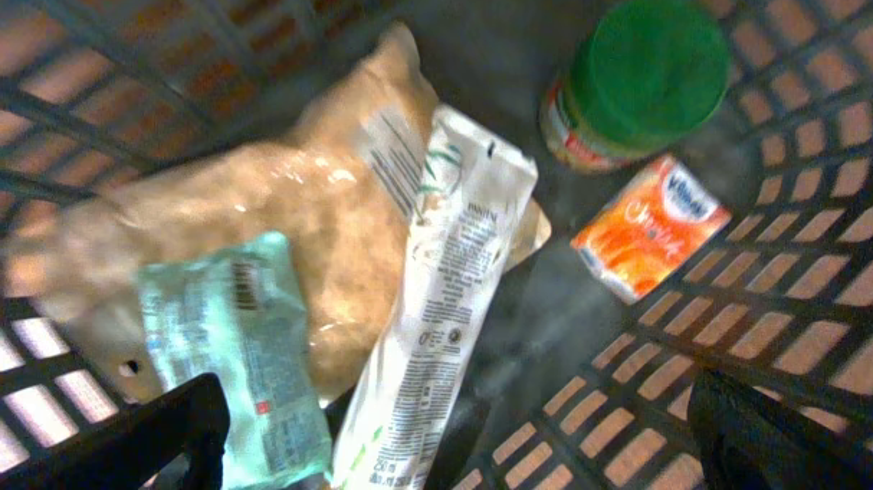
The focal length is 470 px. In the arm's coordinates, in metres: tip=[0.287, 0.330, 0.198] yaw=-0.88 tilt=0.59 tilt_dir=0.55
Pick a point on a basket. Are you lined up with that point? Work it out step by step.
Basket: at (787, 308)
Going straight down, the gripper lands at: (433, 337)
Error right in the picture ≈ 0.145 m
Error up in the picture ≈ 0.017 m
Picture right, in the arm's axes = (cos(yaw), sin(yaw)) = (cos(-0.88), sin(-0.88)) = (0.637, -0.771)
Picture up, in the arm's axes = (-sin(yaw), cos(yaw)) = (0.771, 0.637)
Move = error right × picture right + error up × picture up = 0.145 × (0.637, -0.771) + 0.017 × (0.771, 0.637) = (0.105, -0.101) m
New position = tip + move = (0.287, 0.330) + (0.105, -0.101) = (0.392, 0.229) m
Length of the move = √(0.105² + (-0.101)²) = 0.146 m
Lined up (within 0.02 m)? 0.146 ≥ 0.02, so no
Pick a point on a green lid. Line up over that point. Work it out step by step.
Green lid: at (650, 68)
Going straight down, the gripper lands at: (433, 337)
Error right in the picture ≈ 0.093 m
Error up in the picture ≈ 0.122 m
Picture right, in the arm's axes = (cos(yaw), sin(yaw)) = (cos(-0.88), sin(-0.88)) = (0.637, -0.771)
Picture up, in the arm's axes = (-sin(yaw), cos(yaw)) = (0.771, 0.637)
Move = error right × picture right + error up × picture up = 0.093 × (0.637, -0.771) + 0.122 × (0.771, 0.637) = (0.153, 0.006) m
New position = tip + move = (0.287, 0.330) + (0.153, 0.006) = (0.440, 0.336) m
Length of the move = √(0.153² + 0.006²) = 0.153 m
Lined up before moving (within 0.02 m)? 0.153 ≥ 0.02, so no
